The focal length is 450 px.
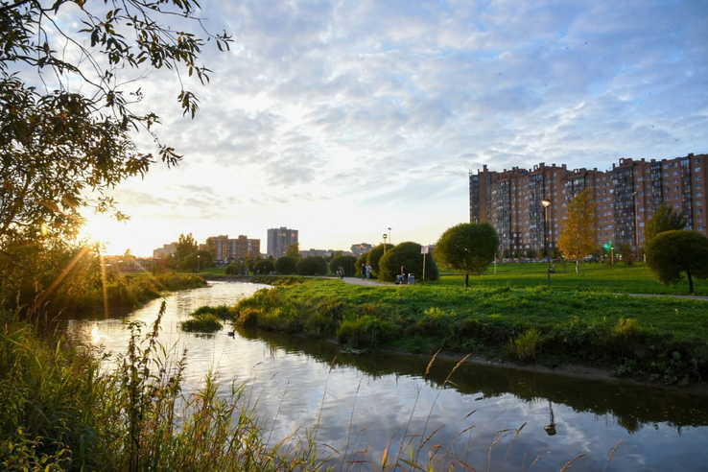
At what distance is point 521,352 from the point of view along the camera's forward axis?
39.8 feet

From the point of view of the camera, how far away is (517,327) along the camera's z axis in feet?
43.3

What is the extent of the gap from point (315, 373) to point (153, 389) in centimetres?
823

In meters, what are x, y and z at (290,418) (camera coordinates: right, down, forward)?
(-1.15, 3.29, 8.12)

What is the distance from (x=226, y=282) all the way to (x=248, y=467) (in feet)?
224

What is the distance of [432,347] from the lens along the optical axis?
45.8 feet

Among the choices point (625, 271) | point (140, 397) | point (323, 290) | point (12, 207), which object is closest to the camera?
point (140, 397)

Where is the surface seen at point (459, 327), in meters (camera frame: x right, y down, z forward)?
(3.28, 2.86, 14.09)

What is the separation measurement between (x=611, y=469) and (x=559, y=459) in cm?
67

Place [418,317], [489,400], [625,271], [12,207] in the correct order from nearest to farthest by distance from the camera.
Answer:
1. [12,207]
2. [489,400]
3. [418,317]
4. [625,271]

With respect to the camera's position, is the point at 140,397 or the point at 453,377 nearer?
the point at 140,397

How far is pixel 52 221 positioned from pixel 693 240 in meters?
22.5

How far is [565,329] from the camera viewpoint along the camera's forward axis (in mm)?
12227

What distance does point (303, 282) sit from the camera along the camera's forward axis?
43719mm

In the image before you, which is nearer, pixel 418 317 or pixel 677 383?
pixel 677 383

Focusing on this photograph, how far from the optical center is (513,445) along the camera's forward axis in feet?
23.5

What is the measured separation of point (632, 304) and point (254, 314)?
50.6 ft

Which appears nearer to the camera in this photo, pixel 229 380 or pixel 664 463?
pixel 664 463

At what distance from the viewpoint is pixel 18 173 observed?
16.4ft

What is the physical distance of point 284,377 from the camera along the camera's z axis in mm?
11250

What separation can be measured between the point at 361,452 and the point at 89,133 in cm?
510

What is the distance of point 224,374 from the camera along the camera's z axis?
11.3m

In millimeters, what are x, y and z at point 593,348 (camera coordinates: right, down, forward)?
(6149, 2896, 11586)
